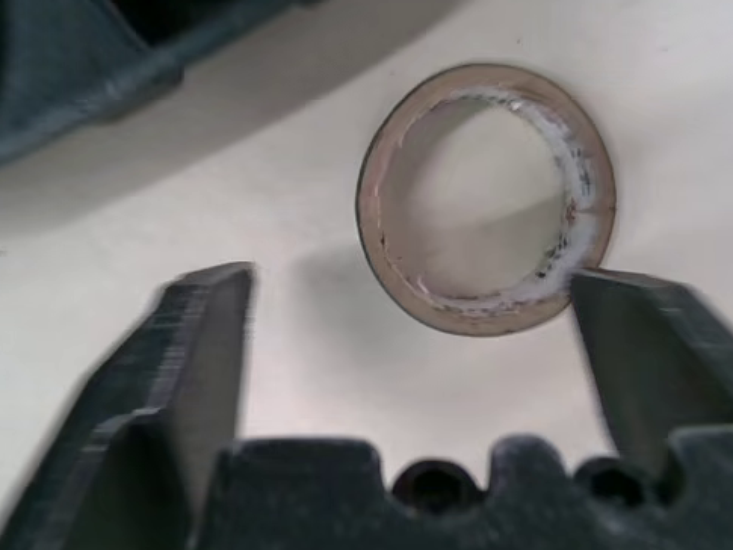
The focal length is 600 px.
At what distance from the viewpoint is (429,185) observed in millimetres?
134

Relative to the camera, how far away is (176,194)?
0.448 ft

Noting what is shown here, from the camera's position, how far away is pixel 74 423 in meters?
0.062

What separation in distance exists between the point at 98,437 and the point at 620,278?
7.6 cm

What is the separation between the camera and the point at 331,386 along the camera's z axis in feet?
0.453

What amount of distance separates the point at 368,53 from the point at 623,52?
5.6cm

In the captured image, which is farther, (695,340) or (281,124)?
(281,124)

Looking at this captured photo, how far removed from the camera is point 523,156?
0.439 ft

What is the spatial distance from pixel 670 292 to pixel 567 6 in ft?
0.255

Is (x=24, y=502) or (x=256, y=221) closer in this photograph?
(x=24, y=502)

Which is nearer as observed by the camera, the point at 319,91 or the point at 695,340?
the point at 695,340

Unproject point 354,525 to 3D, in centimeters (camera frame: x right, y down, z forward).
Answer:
(-0.1, 2.1, 5.2)

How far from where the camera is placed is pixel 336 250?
0.136m

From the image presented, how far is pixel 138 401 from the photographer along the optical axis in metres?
0.064

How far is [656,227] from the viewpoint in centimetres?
13.4

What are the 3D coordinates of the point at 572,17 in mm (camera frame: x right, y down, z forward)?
(45, -56, 129)

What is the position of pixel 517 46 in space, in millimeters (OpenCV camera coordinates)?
(33, -50, 129)

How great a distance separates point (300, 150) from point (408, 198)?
0.027m

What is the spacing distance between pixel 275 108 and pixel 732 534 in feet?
0.371

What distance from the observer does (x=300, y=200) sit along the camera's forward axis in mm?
135

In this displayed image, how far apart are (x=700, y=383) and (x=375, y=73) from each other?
3.59 inches
